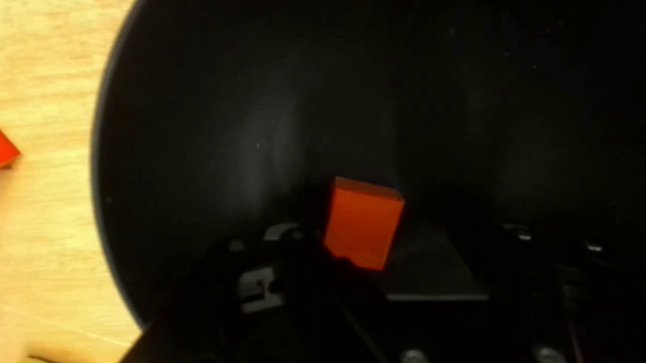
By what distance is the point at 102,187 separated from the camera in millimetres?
86

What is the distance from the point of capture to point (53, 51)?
14.4 centimetres

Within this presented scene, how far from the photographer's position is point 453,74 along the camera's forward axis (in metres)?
0.149

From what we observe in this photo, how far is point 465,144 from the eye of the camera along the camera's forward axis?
0.516ft

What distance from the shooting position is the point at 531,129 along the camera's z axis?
151 millimetres

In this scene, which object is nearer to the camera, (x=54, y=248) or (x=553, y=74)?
(x=553, y=74)

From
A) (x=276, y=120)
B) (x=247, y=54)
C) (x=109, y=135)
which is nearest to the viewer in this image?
(x=109, y=135)

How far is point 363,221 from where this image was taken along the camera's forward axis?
5.60 inches

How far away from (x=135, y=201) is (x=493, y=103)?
13.5cm

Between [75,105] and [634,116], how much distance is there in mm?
206

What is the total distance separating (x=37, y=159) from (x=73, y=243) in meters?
0.039

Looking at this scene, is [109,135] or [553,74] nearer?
[109,135]

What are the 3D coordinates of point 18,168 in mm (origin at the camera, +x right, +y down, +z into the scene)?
(-127, -5, 157)

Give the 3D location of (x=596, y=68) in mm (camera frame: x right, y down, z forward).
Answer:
(96, -40, 132)

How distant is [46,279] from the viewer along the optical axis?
17.1 centimetres

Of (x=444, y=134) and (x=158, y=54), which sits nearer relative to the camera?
(x=158, y=54)

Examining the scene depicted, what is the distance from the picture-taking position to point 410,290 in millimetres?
158

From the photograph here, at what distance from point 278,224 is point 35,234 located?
108 millimetres

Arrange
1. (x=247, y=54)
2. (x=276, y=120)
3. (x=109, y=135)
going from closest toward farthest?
1. (x=109, y=135)
2. (x=247, y=54)
3. (x=276, y=120)

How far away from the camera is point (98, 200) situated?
0.282 feet

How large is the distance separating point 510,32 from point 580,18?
2.2cm

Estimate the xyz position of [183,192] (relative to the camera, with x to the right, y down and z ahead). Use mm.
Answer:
(-43, 3, 116)

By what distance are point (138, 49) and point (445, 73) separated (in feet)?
0.365
